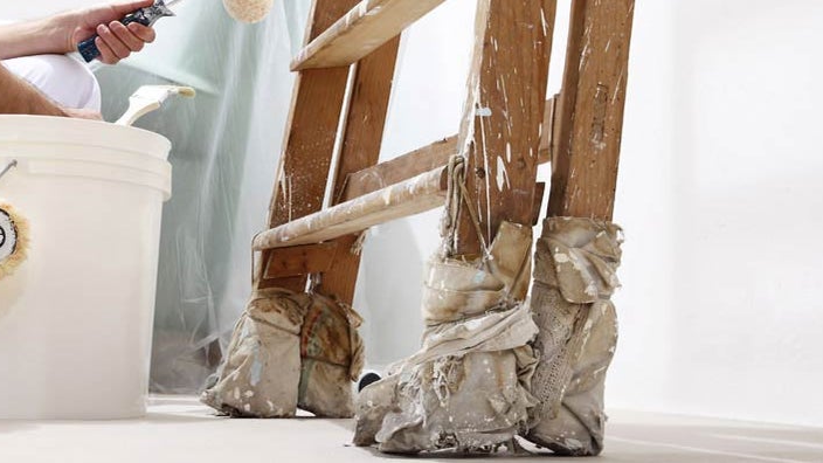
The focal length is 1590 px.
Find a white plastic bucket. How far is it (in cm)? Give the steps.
Position in the image: (60, 281)
Edge pixels: (19, 416), (77, 121)
Apparent size = sqrt((77 - 19)^2 + (416 - 121)^2) = 301 px
True size ≈ 35.7 cm
Distance = focal length * true size / apparent size = 1590 * 35.7 / 301 = 188.6 cm
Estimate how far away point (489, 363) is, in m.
1.52
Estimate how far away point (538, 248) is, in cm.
158.4
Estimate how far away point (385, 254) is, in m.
2.74
